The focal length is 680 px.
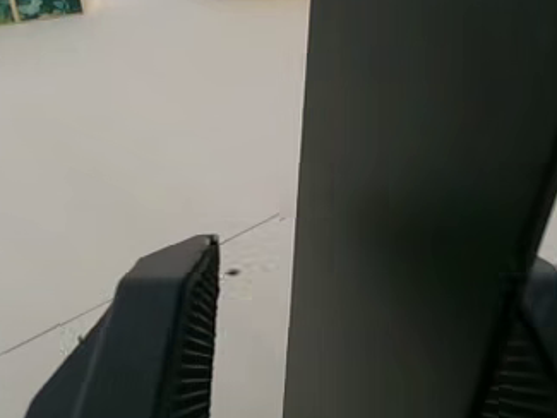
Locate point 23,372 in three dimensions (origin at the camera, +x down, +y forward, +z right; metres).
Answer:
(0.047, 0.193, -0.074)

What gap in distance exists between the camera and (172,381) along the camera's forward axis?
6.4cm

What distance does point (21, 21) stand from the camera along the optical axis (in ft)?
1.20

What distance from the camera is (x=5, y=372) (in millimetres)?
193

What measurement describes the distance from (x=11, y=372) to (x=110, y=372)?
0.14 meters

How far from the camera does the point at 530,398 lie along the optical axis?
68 millimetres

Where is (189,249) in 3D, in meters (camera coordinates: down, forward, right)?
(0.005, 0.088, -0.012)

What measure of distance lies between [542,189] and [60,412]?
48 mm

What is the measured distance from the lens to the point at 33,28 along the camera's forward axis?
0.36 metres

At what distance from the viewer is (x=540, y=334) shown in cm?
6.9

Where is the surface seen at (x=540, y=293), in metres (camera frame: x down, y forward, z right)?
(0.009, 0.075, 0.029)

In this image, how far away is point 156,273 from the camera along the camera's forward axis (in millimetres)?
78

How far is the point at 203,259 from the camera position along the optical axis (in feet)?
0.28

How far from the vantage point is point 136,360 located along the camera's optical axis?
6.5cm
